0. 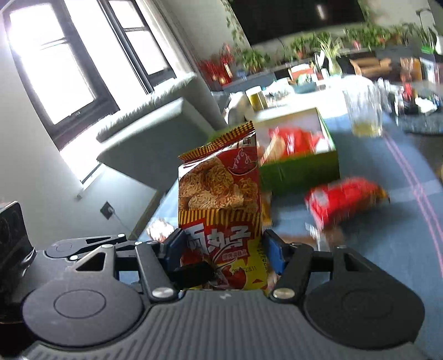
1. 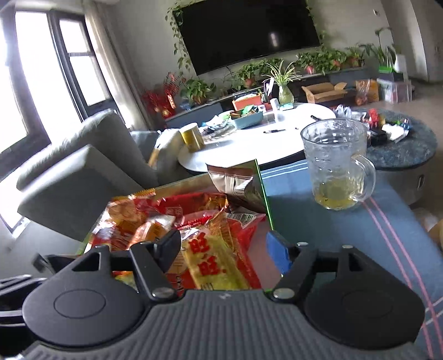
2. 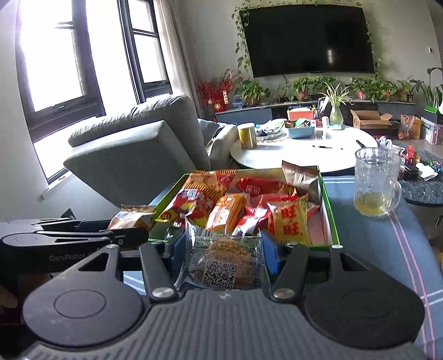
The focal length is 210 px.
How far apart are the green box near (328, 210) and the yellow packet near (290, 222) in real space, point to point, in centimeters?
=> ~6.1 cm.
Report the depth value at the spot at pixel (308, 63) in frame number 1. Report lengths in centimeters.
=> ~200.4 cm.
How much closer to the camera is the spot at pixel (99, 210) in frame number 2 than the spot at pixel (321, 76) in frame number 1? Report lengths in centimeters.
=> 79.7 cm.
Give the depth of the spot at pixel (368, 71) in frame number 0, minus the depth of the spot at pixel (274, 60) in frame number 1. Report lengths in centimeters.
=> -51.6 cm.
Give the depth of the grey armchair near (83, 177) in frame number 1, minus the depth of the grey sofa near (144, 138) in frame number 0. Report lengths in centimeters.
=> -27.6 cm.
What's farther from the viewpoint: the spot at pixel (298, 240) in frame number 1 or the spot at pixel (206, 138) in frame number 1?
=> The spot at pixel (206, 138) in frame number 1.
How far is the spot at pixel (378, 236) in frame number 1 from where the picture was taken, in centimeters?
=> ~18.4 cm.
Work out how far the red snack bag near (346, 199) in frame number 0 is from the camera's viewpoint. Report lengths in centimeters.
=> ~22.1 cm.
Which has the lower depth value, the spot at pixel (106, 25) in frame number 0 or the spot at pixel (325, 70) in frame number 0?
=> The spot at pixel (325, 70) in frame number 0.
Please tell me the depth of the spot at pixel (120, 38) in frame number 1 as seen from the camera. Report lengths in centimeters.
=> ~187.6 cm.
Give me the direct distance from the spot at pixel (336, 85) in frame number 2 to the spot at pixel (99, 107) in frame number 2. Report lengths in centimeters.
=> ~249.1 cm.
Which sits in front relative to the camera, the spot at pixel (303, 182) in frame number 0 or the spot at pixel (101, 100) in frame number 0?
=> The spot at pixel (303, 182) in frame number 0.
